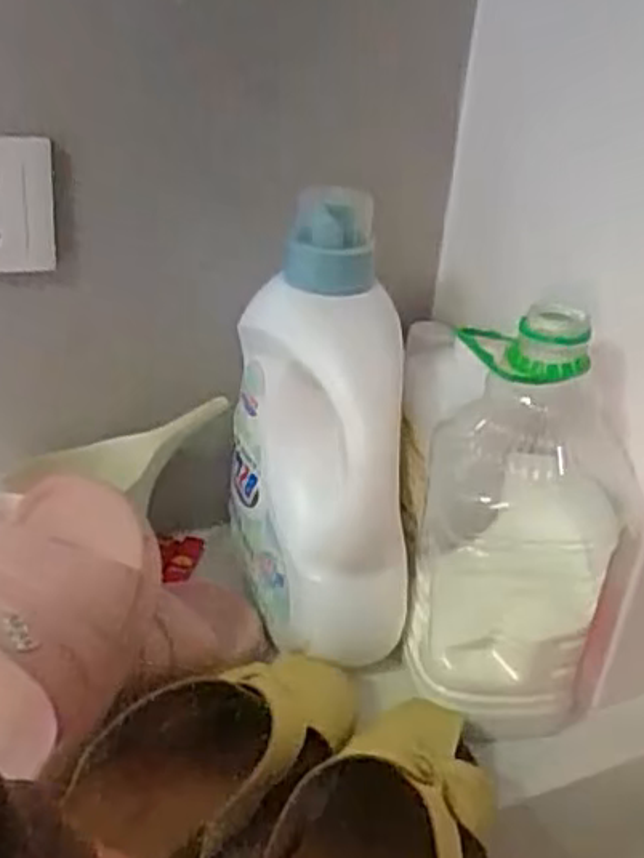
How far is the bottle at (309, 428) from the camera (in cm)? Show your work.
Opposite edges: (308, 186), (324, 659)
Real size ≈ 31.9 cm
Apparent size = √((324 − 308)² + (659 − 186)²) = 473 px
Focal length ≈ 930 px
Distance from the camera = focal length × real size ÷ apparent size = 930 × 31.9 ÷ 473 = 62.7 cm
